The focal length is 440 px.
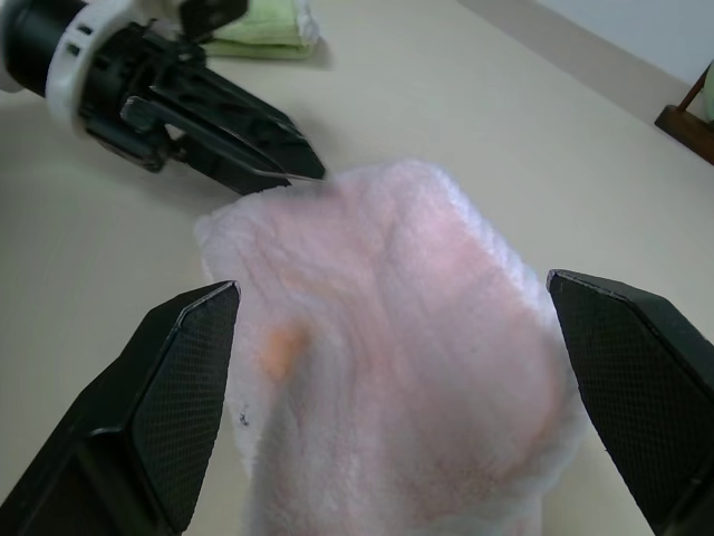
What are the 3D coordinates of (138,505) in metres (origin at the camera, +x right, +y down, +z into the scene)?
(-0.030, 0.033, 0.061)

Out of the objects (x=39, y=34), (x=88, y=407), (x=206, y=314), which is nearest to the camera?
(x=88, y=407)

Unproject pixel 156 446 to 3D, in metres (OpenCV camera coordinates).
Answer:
(-0.027, 0.025, 0.062)

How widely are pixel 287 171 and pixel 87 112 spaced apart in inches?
3.40

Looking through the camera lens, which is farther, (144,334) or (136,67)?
(136,67)

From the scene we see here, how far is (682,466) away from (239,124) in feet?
0.565

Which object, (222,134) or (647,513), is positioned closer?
(647,513)

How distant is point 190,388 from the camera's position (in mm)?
73

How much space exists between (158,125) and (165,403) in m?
0.151

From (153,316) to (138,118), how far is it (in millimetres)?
134

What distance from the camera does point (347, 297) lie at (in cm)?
17.4

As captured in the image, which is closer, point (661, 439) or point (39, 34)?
point (661, 439)

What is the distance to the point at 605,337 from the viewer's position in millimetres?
80

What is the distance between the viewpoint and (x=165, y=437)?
0.064 m

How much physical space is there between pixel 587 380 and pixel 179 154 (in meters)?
0.186

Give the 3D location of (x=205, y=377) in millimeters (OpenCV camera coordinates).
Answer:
(-27, 20, 80)

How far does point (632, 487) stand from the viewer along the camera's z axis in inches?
2.84

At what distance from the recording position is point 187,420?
2.80 inches

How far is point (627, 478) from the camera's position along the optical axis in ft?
0.241

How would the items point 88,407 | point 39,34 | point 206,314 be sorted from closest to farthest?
1. point 88,407
2. point 206,314
3. point 39,34

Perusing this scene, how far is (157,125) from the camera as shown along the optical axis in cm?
18.2

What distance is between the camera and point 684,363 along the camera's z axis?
0.062m

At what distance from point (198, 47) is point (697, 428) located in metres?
0.214
